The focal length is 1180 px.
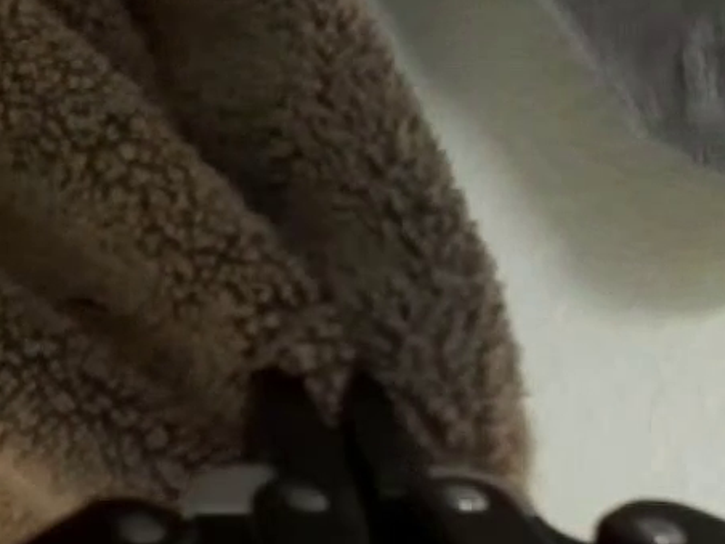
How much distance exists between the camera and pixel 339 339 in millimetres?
169

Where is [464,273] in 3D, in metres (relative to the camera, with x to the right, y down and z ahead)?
(0.014, 0.000, 0.174)

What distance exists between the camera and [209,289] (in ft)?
0.550

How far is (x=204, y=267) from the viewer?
16.8 centimetres

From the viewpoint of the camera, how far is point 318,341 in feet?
0.553

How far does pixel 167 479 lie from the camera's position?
0.163m

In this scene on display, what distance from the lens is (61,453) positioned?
0.527 ft

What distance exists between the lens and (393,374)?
16.8cm

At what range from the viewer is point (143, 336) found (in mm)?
170

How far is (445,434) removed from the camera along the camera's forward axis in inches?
6.56
